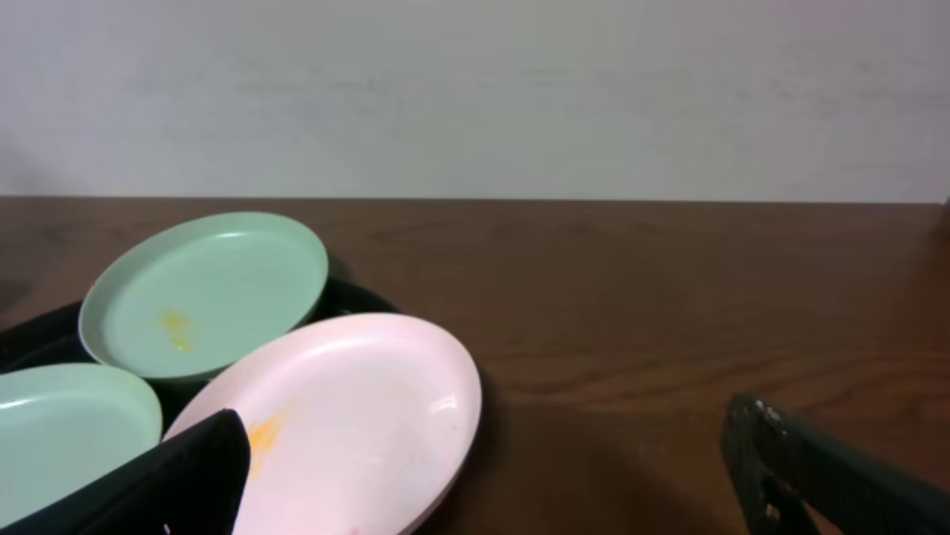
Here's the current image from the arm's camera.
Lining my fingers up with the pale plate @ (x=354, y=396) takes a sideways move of 7.4 centimetres left.
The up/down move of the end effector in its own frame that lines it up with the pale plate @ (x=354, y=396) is 12.9 centimetres down.
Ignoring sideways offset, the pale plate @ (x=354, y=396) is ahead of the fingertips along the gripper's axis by 16.9 centimetres.
